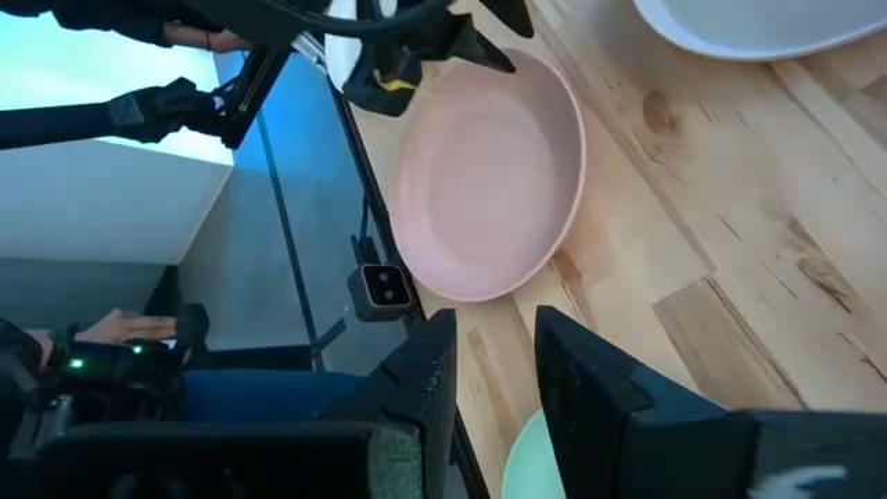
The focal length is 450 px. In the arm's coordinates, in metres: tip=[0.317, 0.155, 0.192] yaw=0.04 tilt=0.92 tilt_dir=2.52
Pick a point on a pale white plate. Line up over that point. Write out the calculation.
Pale white plate: pixel (738, 29)
Going straight down, the gripper lands at: (732, 321)
Offset right in the picture ≈ 0.018 m
Offset up in the picture ≈ 0.164 m
Picture right, in the arm's axes = (cos(yaw), sin(yaw)) = (cos(0.04), sin(0.04)) = (0.999, 0.040)
Picture up, in the arm's axes = (-sin(yaw), cos(yaw)) = (-0.040, 0.999)
Move = offset right * picture right + offset up * picture up = 0.018 * (0.999, 0.040) + 0.164 * (-0.040, 0.999) = (0.011, 0.165) m
New position = tip + move = (0.317, 0.155) + (0.011, 0.165) = (0.328, 0.320) m
Length of the move = sqrt(0.011^2 + 0.165^2) = 0.165 m
Lined up before moving (within 0.02 m)? 0.165 >= 0.02, so no
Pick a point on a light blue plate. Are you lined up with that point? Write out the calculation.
Light blue plate: pixel (528, 473)
Going straight down, the gripper lands at: (732, 321)
Offset right in the picture ≈ -0.125 m
Offset up in the picture ≈ -0.104 m
Picture right, in the arm's axes = (cos(yaw), sin(yaw)) = (cos(0.04), sin(0.04)) = (0.999, 0.040)
Picture up, in the arm's axes = (-sin(yaw), cos(yaw)) = (-0.040, 0.999)
Move = offset right * picture right + offset up * picture up = -0.125 * (0.999, 0.040) + (-0.104) * (-0.040, 0.999) = (-0.121, -0.109) m
New position = tip + move = (0.317, 0.155) + (-0.121, -0.109) = (0.196, 0.046) m
Length of the move = sqrt((-0.121)^2 + (-0.109)^2) = 0.163 m
Lined up (within 0.02 m)? 0.163 >= 0.02, so no
